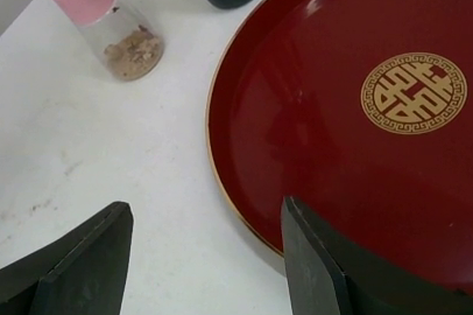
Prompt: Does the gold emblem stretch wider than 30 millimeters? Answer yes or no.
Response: yes

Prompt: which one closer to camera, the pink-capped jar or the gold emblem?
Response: gold emblem

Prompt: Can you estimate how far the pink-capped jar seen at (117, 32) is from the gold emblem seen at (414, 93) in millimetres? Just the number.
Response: 259

